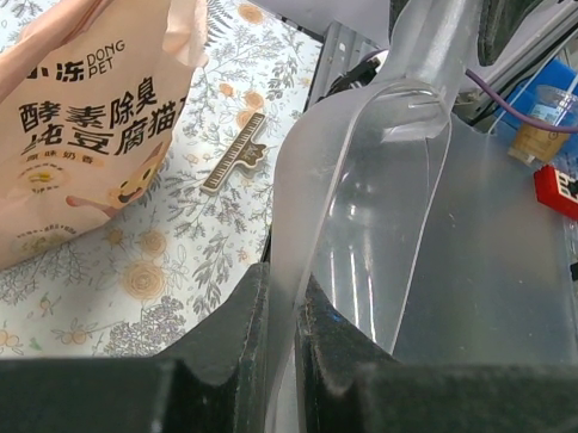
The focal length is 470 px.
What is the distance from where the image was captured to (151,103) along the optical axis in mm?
331

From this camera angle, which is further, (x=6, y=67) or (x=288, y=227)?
(x=6, y=67)

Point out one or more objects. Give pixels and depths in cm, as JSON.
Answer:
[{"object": "tan printed bag", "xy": [59, 146], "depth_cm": 31.8}]

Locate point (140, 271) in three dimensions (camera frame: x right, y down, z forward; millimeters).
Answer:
(-146, 54, 459)

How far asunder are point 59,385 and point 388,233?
0.490 ft

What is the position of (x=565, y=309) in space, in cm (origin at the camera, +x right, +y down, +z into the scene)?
(42.2, 14.2, 70.9)

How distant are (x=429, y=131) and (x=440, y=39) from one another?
0.03 m

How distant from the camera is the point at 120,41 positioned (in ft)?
0.90

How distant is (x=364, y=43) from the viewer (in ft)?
2.63

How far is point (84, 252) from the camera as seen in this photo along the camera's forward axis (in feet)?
1.46

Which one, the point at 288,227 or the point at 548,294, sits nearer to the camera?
the point at 288,227

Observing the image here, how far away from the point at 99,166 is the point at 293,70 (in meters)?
0.43

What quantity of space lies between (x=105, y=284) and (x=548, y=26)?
0.71 metres

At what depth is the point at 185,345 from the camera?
3.36 inches

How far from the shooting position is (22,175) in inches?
12.62

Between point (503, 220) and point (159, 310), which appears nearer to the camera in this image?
point (159, 310)

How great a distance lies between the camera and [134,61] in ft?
0.97

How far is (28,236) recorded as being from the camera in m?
0.37
